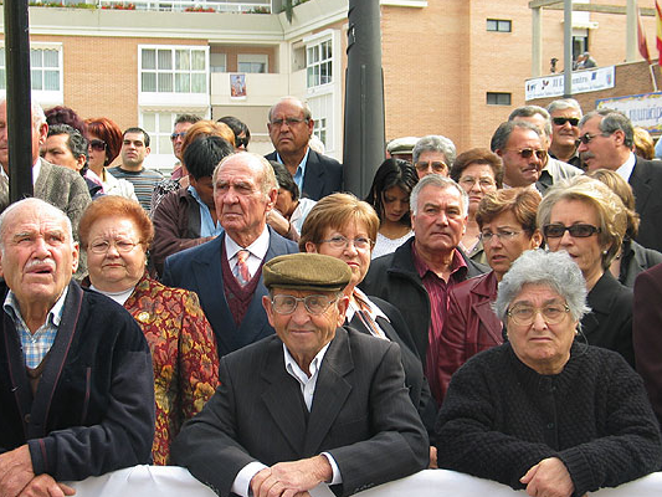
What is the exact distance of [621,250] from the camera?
456 cm

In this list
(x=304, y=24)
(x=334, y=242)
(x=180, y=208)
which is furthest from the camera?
(x=304, y=24)

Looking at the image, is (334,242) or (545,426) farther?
(334,242)

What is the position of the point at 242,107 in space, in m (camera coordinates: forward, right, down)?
(45.75, -4.31, -6.89)

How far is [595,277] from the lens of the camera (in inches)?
164

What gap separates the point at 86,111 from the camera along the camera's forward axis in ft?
145

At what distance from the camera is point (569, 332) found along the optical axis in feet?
11.4

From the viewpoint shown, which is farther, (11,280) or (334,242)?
(334,242)

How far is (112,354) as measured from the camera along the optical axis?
3.39 meters

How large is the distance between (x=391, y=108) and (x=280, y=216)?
34320 mm

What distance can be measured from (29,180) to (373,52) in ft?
8.03

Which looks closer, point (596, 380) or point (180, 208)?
point (596, 380)

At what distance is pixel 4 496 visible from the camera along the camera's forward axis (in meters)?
3.18

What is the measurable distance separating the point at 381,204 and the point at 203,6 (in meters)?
41.7

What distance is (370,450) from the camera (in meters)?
3.22

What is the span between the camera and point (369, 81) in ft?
18.8

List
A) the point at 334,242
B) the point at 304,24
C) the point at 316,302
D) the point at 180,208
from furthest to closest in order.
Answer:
1. the point at 304,24
2. the point at 180,208
3. the point at 334,242
4. the point at 316,302

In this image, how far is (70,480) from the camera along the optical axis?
328 cm

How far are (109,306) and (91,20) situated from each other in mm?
42915

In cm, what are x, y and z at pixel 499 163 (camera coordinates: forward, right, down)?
(605, 109, -55)

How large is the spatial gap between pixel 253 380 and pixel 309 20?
4038 centimetres

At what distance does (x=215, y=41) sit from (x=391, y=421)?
4380 centimetres

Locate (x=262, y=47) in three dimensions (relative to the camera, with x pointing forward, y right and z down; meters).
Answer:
(46.52, -3.39, -9.97)
